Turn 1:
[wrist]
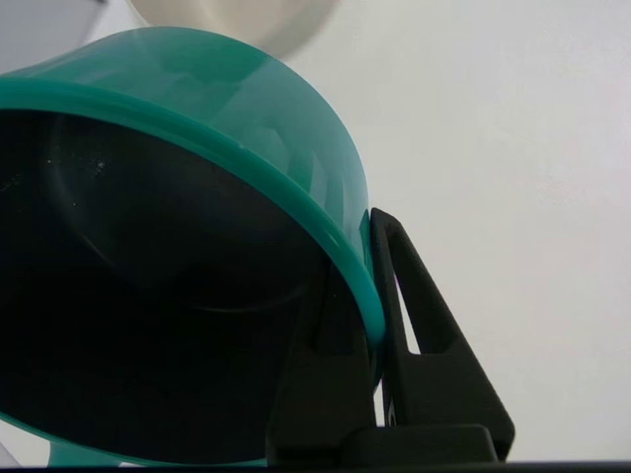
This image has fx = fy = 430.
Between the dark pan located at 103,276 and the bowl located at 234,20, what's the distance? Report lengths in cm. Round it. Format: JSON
{"value_cm": 19}
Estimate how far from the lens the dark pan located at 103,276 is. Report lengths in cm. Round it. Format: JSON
{"value_cm": 16}
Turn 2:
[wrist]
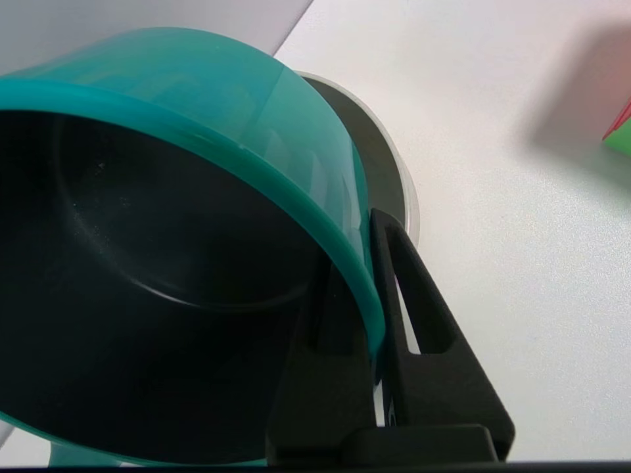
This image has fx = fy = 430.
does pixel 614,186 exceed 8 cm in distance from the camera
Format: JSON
{"value": true}
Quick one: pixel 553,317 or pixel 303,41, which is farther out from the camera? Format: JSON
{"value": "pixel 303,41"}
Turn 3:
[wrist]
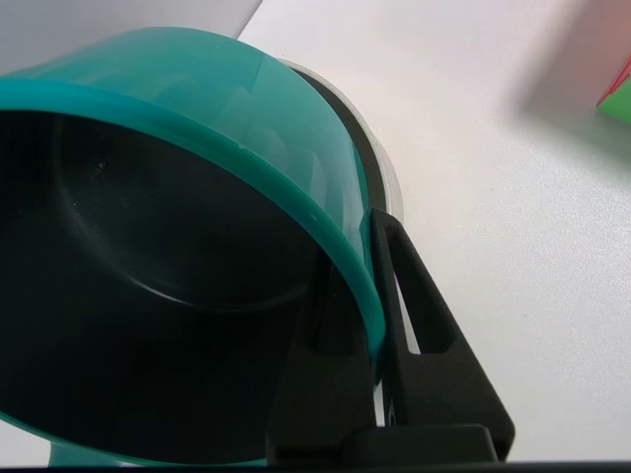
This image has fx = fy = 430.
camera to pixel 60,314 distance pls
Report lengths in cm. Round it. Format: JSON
{"value_cm": 14}
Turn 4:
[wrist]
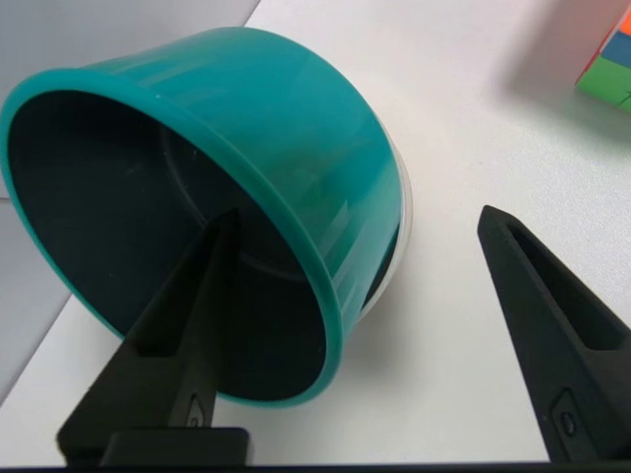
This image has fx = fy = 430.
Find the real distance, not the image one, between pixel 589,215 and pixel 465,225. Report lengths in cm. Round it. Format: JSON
{"value_cm": 6}
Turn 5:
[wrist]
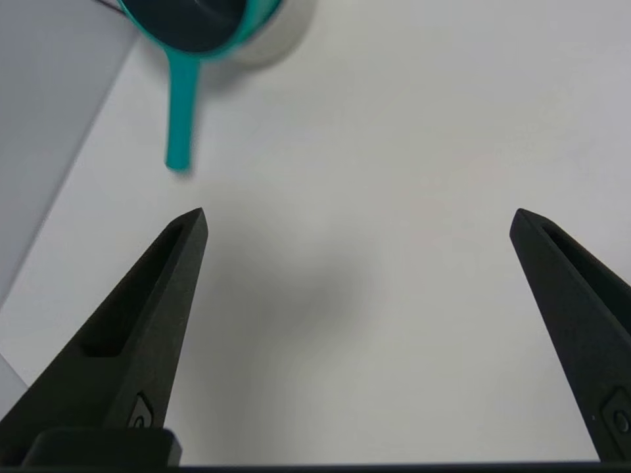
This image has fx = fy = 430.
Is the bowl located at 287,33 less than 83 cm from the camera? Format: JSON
{"value": true}
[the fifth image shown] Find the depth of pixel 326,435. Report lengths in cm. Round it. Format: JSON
{"value_cm": 38}
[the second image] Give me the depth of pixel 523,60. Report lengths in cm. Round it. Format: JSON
{"value_cm": 20}
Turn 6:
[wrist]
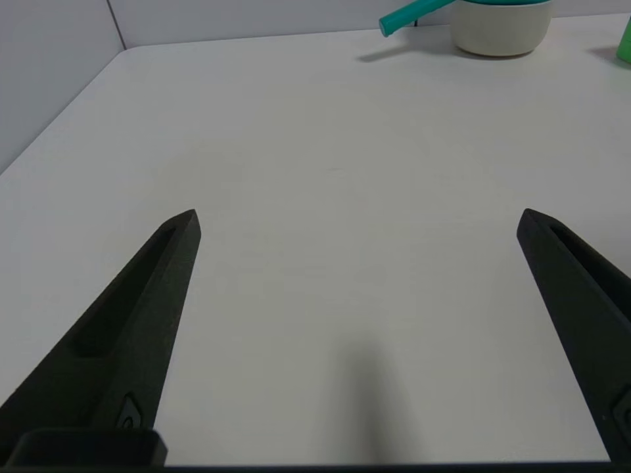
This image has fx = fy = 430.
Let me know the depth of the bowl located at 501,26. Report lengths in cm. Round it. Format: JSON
{"value_cm": 45}
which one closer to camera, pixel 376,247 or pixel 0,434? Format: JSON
{"value": "pixel 0,434"}
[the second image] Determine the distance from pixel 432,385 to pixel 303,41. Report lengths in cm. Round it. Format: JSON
{"value_cm": 23}
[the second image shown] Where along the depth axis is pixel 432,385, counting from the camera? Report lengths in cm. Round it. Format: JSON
{"value_cm": 7}
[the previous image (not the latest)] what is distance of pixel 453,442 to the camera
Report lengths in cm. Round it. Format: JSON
{"value_cm": 34}
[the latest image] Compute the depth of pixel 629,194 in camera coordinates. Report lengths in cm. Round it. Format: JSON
{"value_cm": 28}
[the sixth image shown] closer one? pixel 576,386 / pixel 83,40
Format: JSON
{"value": "pixel 576,386"}
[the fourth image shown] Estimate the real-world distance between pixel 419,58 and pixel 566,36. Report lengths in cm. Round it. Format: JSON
{"value_cm": 7}
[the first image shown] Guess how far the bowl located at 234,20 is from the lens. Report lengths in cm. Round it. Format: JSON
{"value_cm": 27}
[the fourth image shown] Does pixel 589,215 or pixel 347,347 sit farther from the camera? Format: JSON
{"value": "pixel 347,347"}
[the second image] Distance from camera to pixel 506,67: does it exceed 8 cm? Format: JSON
{"value": true}
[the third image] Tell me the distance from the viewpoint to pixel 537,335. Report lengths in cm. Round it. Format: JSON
{"value_cm": 19}
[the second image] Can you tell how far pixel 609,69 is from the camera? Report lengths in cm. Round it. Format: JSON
{"value_cm": 19}
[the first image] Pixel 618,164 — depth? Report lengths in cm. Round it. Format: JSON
{"value_cm": 22}
